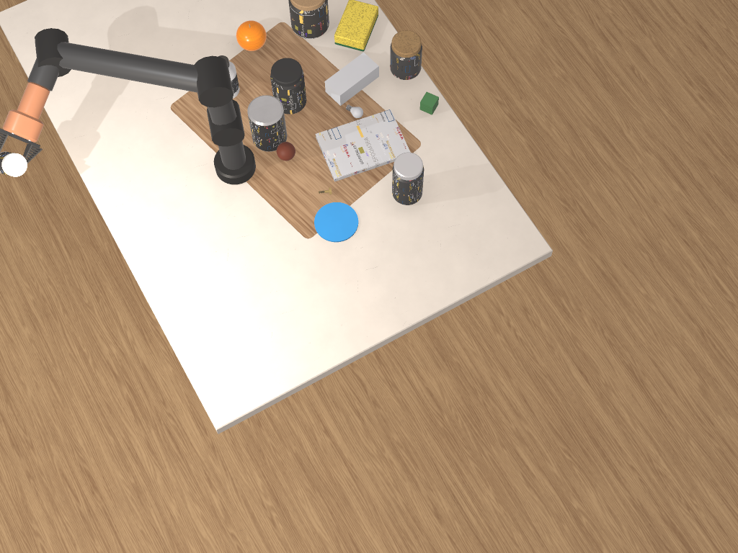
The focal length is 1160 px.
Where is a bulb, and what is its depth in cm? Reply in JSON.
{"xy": [355, 111], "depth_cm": 247.3}
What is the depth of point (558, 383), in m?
3.168
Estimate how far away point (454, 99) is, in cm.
355.8
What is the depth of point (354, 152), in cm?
244.4
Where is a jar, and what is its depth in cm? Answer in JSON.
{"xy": [407, 178], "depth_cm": 230.3}
